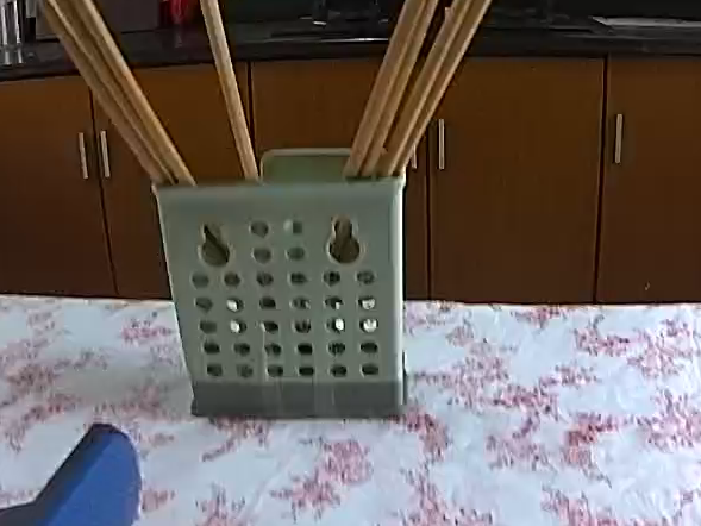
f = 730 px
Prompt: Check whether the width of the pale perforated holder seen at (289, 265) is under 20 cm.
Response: yes

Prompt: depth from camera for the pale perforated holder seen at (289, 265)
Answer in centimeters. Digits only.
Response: 37.7

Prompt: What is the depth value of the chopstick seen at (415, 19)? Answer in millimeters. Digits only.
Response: 306

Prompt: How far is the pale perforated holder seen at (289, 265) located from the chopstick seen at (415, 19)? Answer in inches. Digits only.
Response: 5.8

